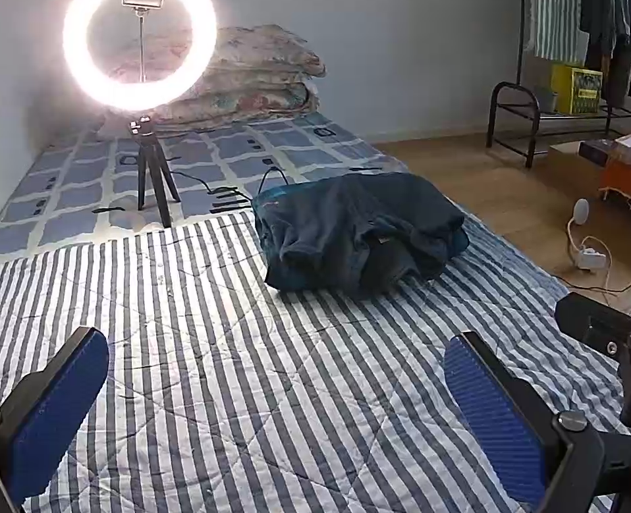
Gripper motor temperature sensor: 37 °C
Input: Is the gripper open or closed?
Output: The gripper is open, with its two fingers wide apart.
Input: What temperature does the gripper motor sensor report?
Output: 37 °C
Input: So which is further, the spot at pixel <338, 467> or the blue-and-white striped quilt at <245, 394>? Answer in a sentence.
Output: My answer is the blue-and-white striped quilt at <245, 394>.
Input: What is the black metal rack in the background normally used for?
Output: It is used for hanging clothes and storing things on its shelf.
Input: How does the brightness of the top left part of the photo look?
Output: Very bright, with an overexposed glow
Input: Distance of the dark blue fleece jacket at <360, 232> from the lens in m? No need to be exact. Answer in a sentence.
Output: Its depth is about 0.50 m.
